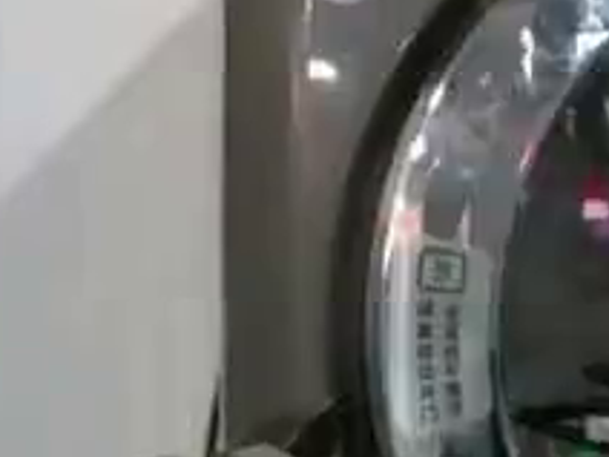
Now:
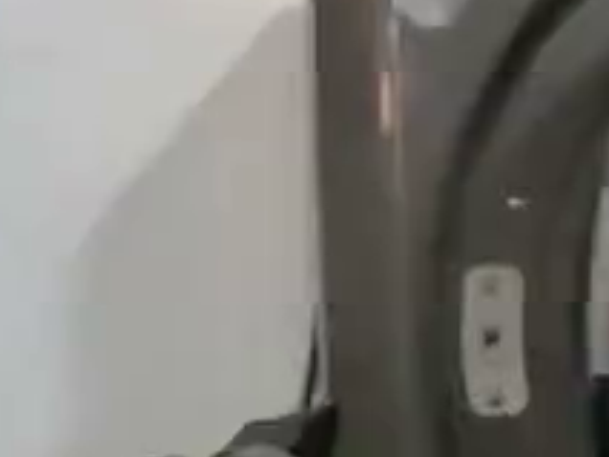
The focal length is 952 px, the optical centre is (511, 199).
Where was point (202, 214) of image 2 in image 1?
[116, 193]
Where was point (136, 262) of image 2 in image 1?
[44, 241]
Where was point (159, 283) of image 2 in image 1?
[67, 262]
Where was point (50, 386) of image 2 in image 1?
out of view
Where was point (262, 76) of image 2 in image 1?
[185, 54]
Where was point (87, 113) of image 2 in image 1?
out of view
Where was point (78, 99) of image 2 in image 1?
out of view
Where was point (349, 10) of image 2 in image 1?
out of view
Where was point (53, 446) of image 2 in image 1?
out of view
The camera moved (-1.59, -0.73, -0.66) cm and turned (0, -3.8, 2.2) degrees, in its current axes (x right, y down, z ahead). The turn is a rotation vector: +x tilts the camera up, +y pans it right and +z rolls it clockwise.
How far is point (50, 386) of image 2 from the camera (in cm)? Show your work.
In image 1: out of view, so can't triangulate
Estimated depth ≈ 110.0 cm
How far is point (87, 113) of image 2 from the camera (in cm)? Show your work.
In image 1: out of view, so can't triangulate
Estimated depth ≈ 114.2 cm
